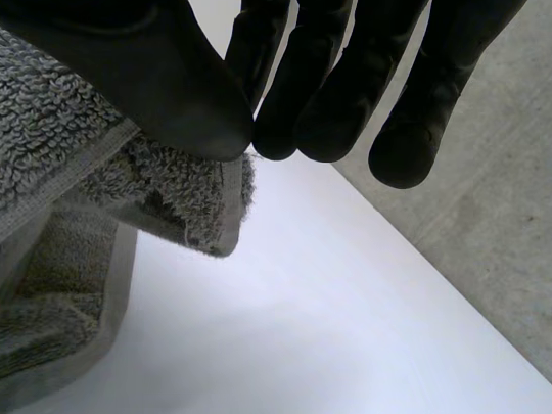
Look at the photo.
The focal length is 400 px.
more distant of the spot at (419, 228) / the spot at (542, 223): The spot at (419, 228)
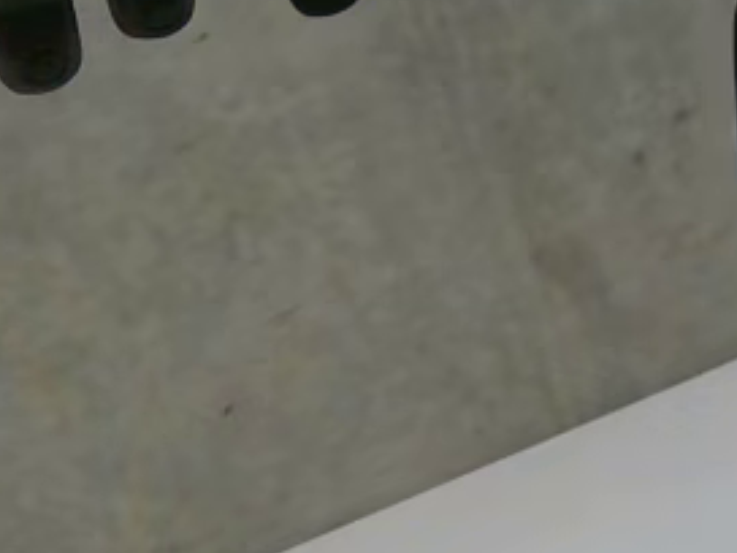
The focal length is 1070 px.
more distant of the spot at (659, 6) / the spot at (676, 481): The spot at (659, 6)
